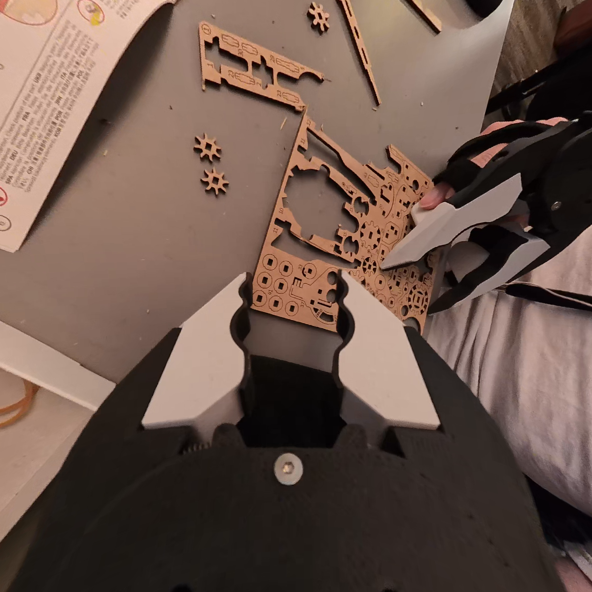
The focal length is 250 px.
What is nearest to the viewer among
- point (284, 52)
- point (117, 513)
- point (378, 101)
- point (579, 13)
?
point (117, 513)

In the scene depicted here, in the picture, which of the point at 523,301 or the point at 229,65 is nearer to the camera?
the point at 229,65

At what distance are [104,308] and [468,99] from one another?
385mm

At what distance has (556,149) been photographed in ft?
0.503

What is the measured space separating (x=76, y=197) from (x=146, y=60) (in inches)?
3.12

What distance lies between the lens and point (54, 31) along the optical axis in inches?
3.84

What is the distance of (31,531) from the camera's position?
112 mm

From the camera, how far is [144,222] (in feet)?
0.422

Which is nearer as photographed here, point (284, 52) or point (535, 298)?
point (284, 52)

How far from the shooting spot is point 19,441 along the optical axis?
10.8 cm

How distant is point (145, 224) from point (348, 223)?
13.8 cm

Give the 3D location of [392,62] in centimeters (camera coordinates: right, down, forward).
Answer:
(8.2, -19.8, 21.1)

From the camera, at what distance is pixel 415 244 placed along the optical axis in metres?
0.189

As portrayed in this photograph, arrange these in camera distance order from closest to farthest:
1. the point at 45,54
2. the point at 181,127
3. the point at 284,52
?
1. the point at 45,54
2. the point at 181,127
3. the point at 284,52

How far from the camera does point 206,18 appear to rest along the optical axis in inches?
5.46

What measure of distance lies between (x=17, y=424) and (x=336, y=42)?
0.295 m

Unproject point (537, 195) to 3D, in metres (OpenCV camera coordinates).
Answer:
(0.166, -0.069, 0.170)

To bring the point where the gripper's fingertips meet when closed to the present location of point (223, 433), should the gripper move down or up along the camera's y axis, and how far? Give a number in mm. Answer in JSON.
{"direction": "down", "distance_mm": 47}

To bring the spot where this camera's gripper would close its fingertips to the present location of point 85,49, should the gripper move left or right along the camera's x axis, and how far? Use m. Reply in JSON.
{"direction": "left", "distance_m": 0.086}

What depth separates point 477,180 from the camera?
6.45 inches

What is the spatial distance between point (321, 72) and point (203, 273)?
166mm

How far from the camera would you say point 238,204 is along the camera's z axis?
0.152 metres

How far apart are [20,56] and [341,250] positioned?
0.176m

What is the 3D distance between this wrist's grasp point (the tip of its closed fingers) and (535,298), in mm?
280

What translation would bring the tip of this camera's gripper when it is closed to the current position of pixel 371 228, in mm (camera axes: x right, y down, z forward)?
(62, -40, 49)

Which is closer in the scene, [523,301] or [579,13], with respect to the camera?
[523,301]

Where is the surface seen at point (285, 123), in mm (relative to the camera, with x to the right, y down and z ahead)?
(-7, -115, 165)
